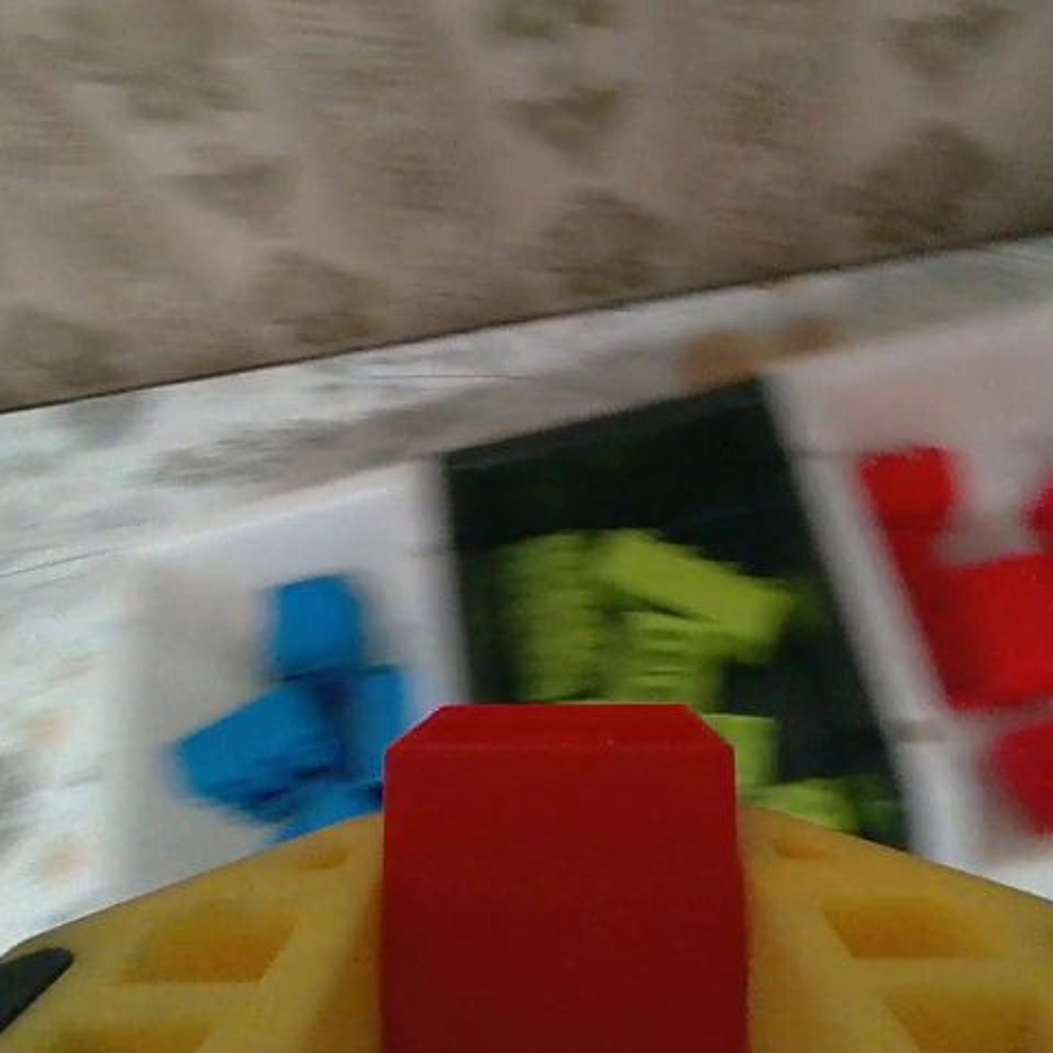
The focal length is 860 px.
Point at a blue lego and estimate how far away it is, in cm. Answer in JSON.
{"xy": [316, 613], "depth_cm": 32.8}
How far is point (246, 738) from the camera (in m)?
0.293
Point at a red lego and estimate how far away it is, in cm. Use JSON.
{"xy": [556, 920], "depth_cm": 7.3}
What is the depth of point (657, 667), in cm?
29.2
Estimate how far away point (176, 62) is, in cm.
29.8
